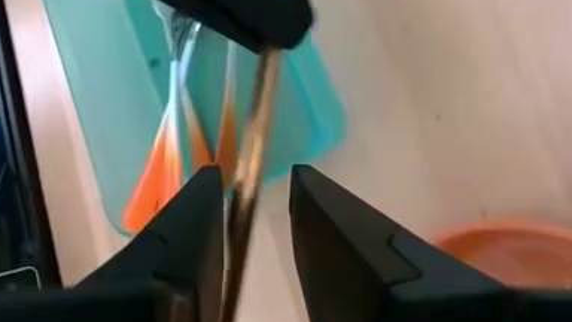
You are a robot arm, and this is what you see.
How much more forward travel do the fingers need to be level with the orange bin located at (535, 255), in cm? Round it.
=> Estimated 8 cm.
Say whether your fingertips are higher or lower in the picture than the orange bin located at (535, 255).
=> The fingertips are higher in the picture.
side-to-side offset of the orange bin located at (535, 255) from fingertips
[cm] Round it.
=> That's 13 cm to the right.
